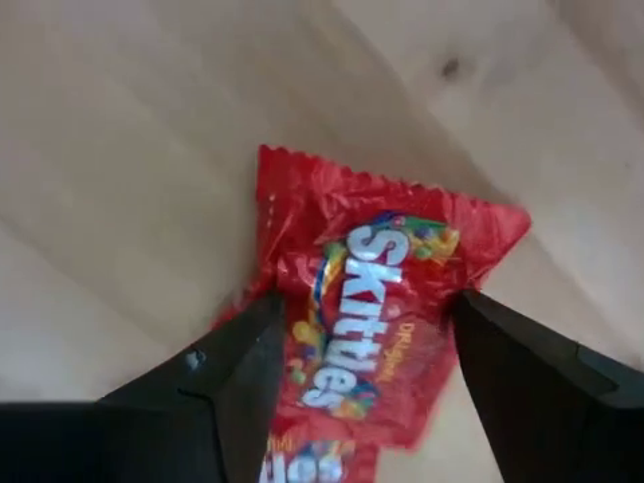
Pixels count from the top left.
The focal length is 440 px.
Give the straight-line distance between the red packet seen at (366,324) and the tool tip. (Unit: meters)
0.005
